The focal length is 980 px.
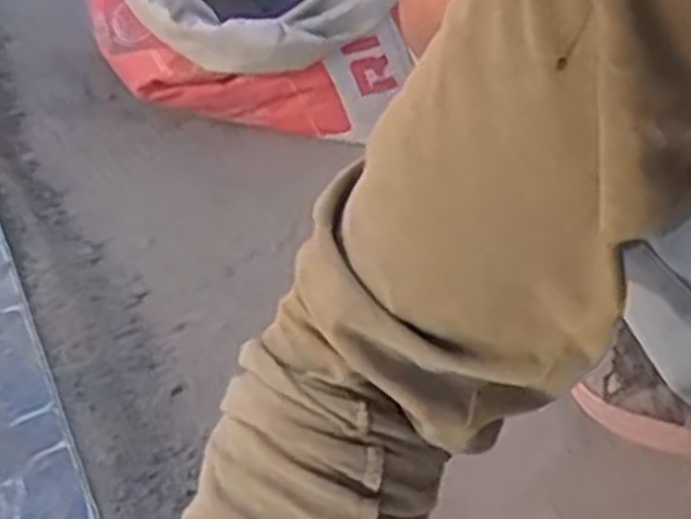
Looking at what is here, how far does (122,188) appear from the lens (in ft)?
2.887

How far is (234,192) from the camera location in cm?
87.8

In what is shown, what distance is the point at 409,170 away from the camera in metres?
0.302

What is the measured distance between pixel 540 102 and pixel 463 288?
68mm

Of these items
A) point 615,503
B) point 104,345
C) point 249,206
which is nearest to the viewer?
point 615,503

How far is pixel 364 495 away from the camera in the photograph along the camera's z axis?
332mm

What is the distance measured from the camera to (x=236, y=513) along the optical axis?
338mm

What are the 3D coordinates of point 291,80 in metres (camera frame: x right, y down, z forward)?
(-0.045, -0.152, 0.831)

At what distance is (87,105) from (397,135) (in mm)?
693

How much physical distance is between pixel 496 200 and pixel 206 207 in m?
0.610

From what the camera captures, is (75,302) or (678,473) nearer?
(678,473)

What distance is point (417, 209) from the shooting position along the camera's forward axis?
301mm

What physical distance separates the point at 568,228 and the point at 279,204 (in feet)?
1.939

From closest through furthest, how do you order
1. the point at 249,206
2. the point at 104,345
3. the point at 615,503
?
the point at 615,503 → the point at 104,345 → the point at 249,206

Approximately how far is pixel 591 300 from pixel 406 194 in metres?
0.065

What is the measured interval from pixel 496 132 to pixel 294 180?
1.991 feet

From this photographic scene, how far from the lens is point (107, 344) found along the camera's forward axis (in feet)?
2.465

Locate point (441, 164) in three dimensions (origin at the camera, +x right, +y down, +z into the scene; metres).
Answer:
(0.029, -0.028, 0.290)

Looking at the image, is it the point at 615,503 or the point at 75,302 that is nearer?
the point at 615,503

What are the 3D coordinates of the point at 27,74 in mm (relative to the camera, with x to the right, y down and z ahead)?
(-308, -181, 971)

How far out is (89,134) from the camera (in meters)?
0.915

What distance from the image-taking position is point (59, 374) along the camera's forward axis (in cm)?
72.0
